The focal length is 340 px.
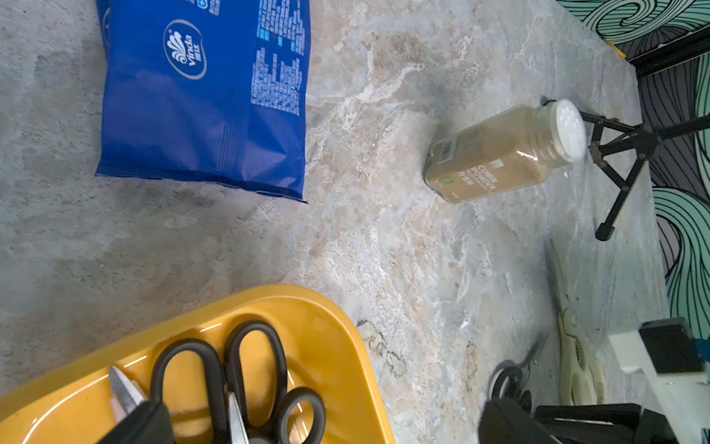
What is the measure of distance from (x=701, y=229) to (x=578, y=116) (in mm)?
614

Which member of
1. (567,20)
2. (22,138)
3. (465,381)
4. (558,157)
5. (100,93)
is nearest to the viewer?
(22,138)

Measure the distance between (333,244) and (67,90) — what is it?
170 mm

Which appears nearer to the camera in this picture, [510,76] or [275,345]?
[275,345]

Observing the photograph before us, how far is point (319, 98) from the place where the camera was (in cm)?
25.0

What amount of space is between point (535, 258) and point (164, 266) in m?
0.372

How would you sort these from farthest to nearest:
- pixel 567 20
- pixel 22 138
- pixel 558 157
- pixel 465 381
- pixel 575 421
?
pixel 567 20 > pixel 575 421 > pixel 465 381 > pixel 558 157 > pixel 22 138

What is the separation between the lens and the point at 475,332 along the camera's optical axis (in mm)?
317

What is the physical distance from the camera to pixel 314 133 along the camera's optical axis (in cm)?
24.3

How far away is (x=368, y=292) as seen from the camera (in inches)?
9.98

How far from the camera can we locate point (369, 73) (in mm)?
283

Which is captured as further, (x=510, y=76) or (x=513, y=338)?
(x=510, y=76)

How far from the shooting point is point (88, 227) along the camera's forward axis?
156mm

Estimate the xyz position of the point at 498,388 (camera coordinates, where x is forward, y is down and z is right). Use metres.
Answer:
(0.324, 0.143, 0.130)

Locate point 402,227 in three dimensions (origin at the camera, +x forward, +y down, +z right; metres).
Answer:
(0.282, 0.004, 0.037)

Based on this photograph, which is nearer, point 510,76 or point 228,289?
point 228,289

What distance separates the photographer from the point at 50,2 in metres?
0.159

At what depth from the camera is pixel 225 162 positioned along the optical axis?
184 millimetres

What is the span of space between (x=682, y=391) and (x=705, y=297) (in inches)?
20.61

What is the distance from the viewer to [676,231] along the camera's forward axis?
2.211 feet

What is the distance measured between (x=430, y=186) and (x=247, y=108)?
174 mm

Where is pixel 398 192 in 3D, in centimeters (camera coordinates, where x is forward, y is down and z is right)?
(28.5, -2.2, 3.4)

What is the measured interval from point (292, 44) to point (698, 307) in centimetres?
80.9
